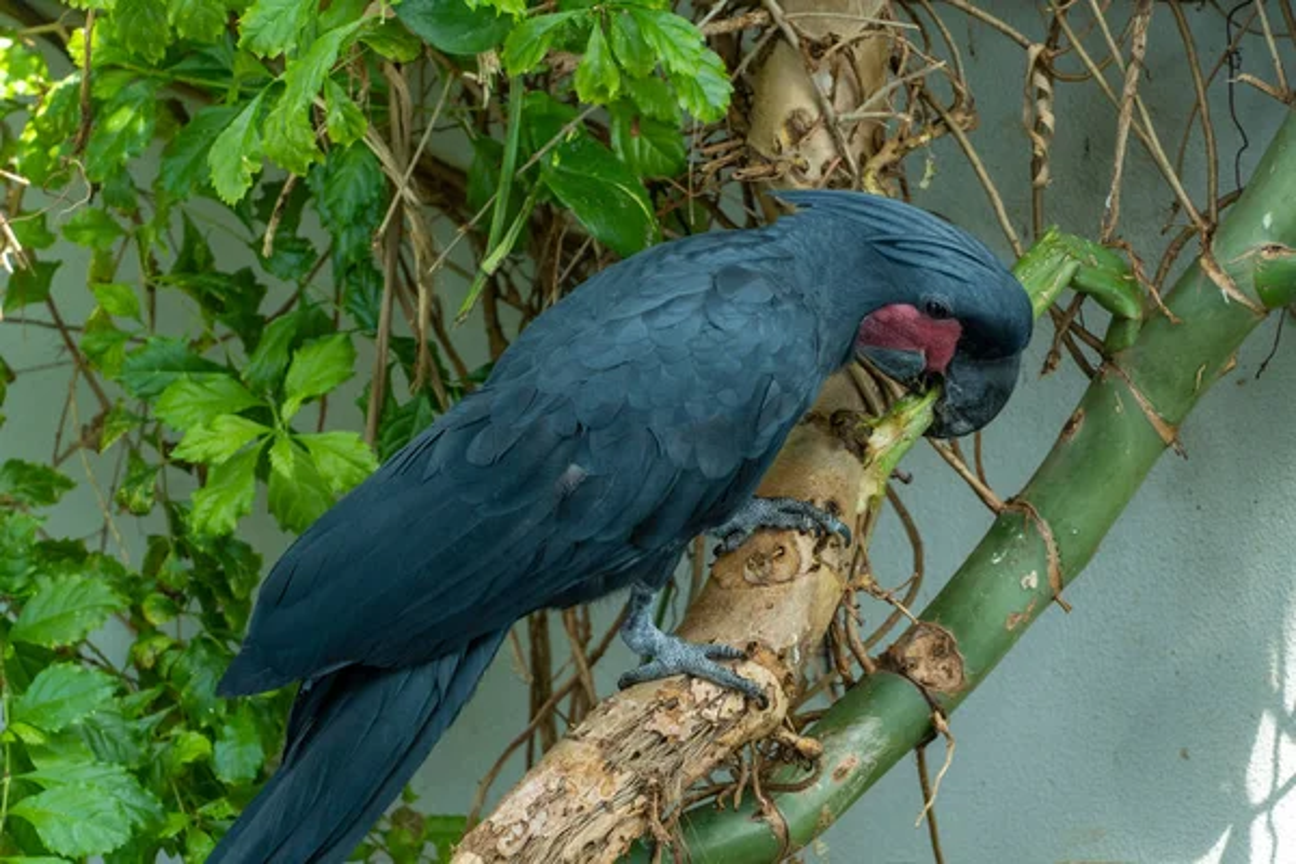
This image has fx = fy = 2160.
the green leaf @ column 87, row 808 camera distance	111.2 cm
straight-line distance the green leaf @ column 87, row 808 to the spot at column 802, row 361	43.5 cm
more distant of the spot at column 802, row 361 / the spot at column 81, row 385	the spot at column 81, row 385
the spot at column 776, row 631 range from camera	110.6 cm
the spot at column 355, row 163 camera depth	123.8 cm
